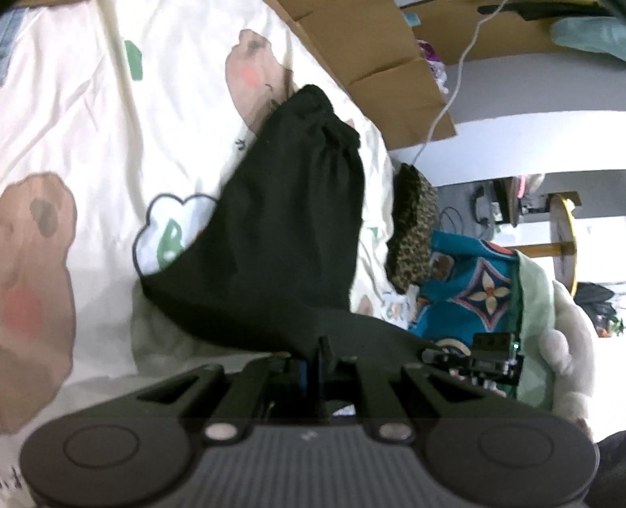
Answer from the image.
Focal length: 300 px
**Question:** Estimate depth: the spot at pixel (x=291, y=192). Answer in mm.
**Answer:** I'd estimate 385 mm.

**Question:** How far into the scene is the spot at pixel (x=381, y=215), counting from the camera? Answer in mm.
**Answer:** It's roughly 666 mm from the lens.

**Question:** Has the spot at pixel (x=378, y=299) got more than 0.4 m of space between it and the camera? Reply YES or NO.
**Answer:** YES.

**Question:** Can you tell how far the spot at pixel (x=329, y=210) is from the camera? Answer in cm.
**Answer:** The camera is 46.0 cm from the spot at pixel (x=329, y=210).

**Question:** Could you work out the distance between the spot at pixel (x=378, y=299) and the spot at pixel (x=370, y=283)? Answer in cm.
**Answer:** Estimated: 4.9 cm.

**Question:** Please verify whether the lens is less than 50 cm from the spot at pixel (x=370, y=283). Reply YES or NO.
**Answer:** NO.

